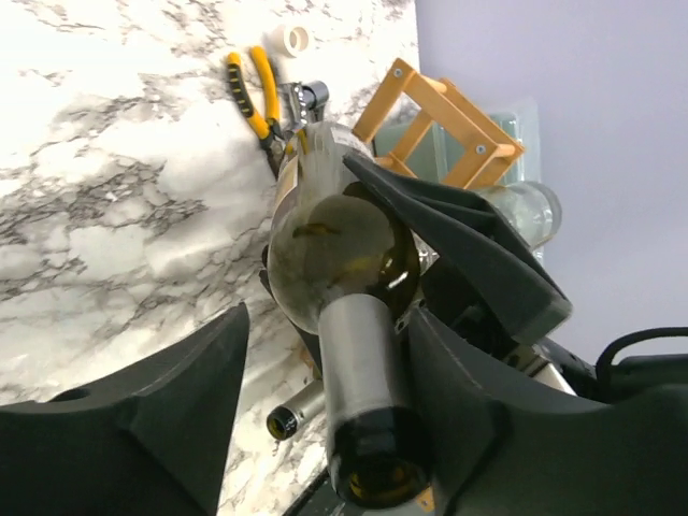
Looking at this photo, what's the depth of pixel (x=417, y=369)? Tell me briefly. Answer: 5.1 in.
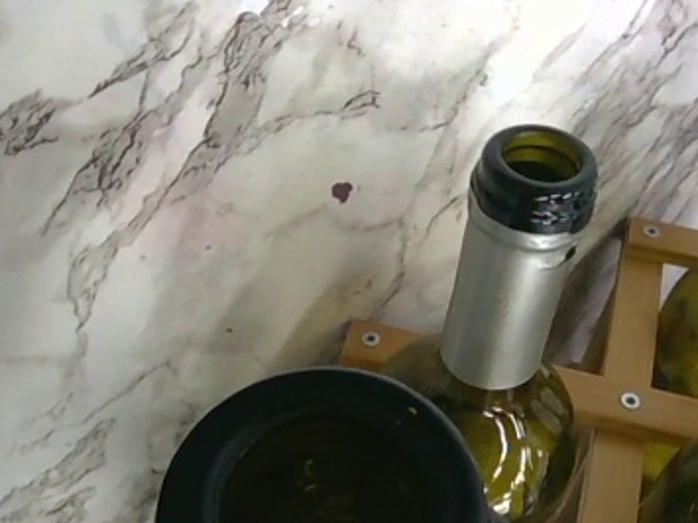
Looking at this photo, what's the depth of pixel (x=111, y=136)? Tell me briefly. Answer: 8.5 in.
